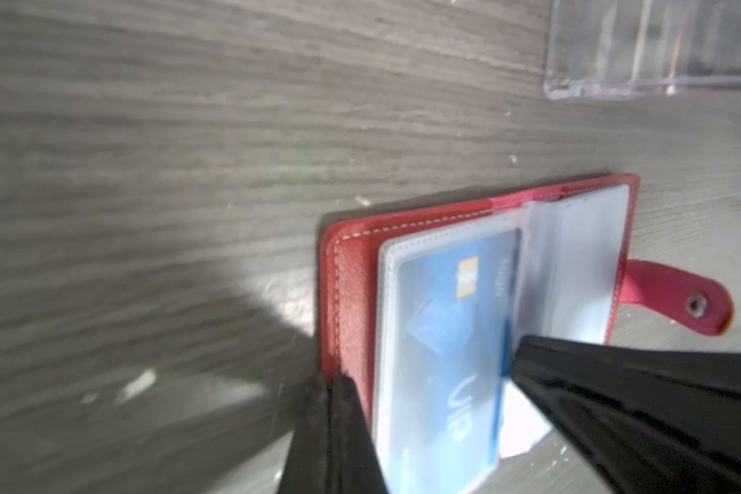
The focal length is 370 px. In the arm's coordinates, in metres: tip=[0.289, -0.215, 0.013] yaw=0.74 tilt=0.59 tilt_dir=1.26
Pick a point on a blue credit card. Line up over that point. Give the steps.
Blue credit card: at (453, 286)
Spot straight below the gripper: (310, 396)
Offset right in the image ≈ 0.045 m
Offset up in the image ≈ 0.021 m
Image right, in the arm's axes = (cos(yaw), sin(yaw)) = (cos(0.74), sin(0.74)) = (0.738, 0.674)
Image up, in the arm's axes = (-sin(yaw), cos(yaw)) = (-0.674, 0.738)
Move = offset right × image right + offset up × image up = 0.045 × (0.738, 0.674) + 0.021 × (-0.674, 0.738) = (0.019, 0.046) m
Target = tip + move = (0.289, -0.215) + (0.019, 0.046) = (0.308, -0.169) m
Length of the move = √(0.019² + 0.046²) = 0.050 m
Lined up already (within 0.02 m)? 0.050 ≥ 0.02, so no
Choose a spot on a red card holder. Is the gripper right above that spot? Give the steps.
Red card holder: at (638, 279)
Spot straight below the gripper: (310, 396)
Offset right in the image ≈ 0.153 m
Offset up in the image ≈ 0.003 m
Image right, in the arm's axes = (cos(yaw), sin(yaw)) = (cos(0.74), sin(0.74)) = (0.738, 0.674)
Image up, in the arm's axes = (-sin(yaw), cos(yaw)) = (-0.674, 0.738)
Move = offset right × image right + offset up × image up = 0.153 × (0.738, 0.674) + 0.003 × (-0.674, 0.738) = (0.111, 0.105) m
Target = tip + move = (0.289, -0.215) + (0.111, 0.105) = (0.400, -0.110) m
Length of the move = √(0.111² + 0.105²) = 0.153 m
Lined up (within 0.02 m)? 0.153 ≥ 0.02, so no
